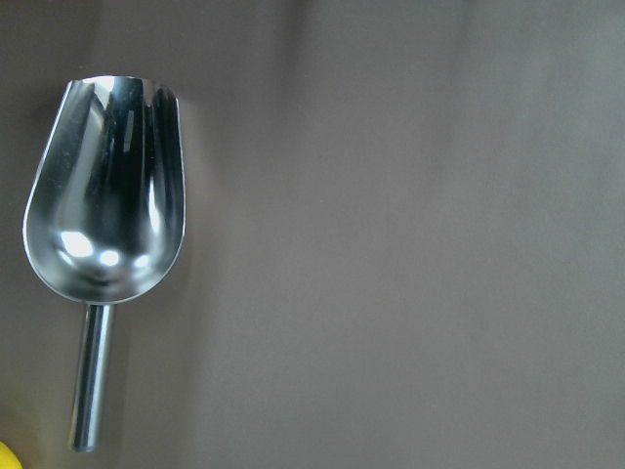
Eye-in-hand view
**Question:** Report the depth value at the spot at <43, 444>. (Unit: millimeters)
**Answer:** That's 341 mm.

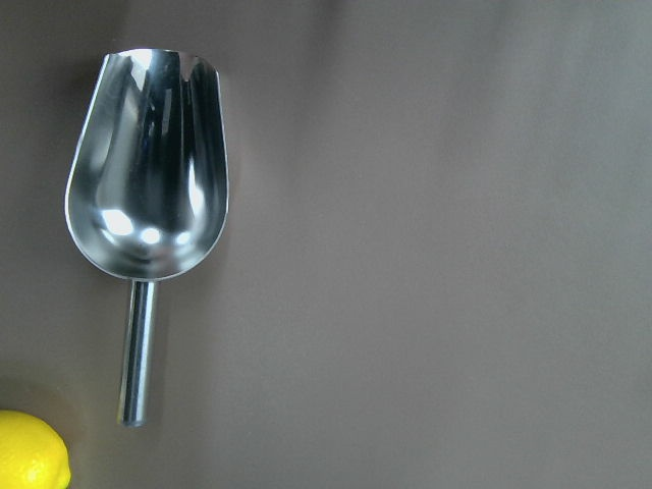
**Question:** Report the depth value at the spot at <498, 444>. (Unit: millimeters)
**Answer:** That's 382 mm.

